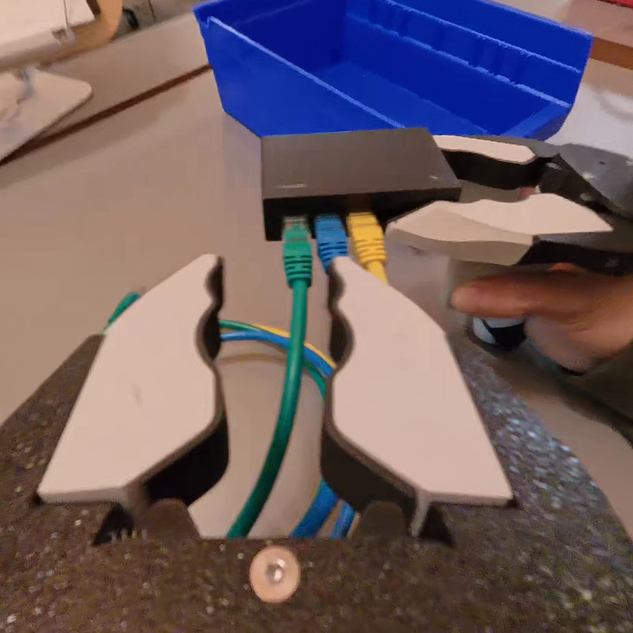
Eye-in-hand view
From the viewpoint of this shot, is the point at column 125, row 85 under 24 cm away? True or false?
false
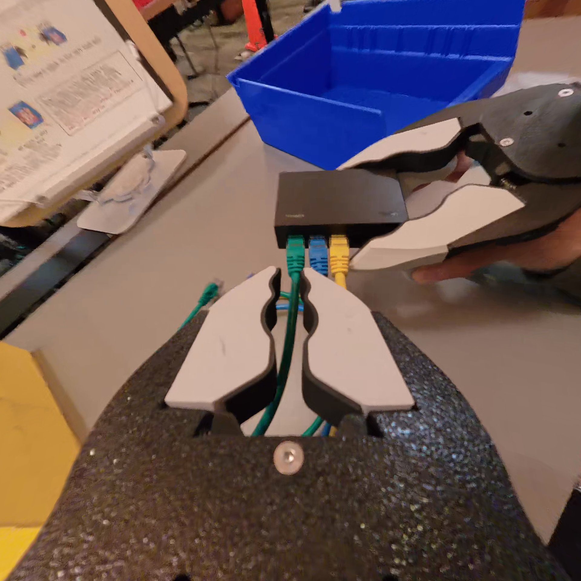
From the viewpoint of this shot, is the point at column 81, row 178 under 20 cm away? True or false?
false
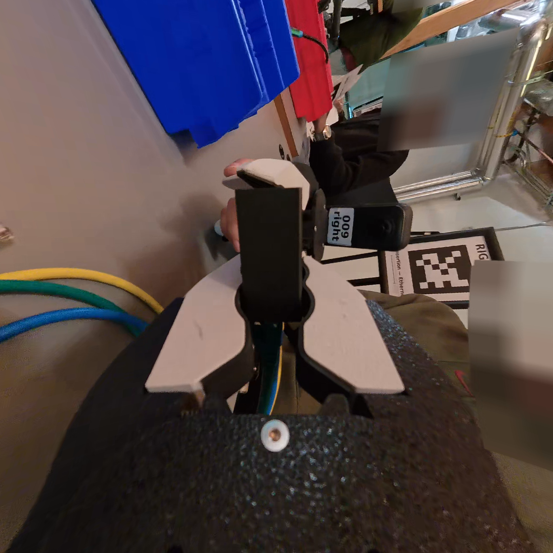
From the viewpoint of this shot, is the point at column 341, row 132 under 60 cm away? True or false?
false
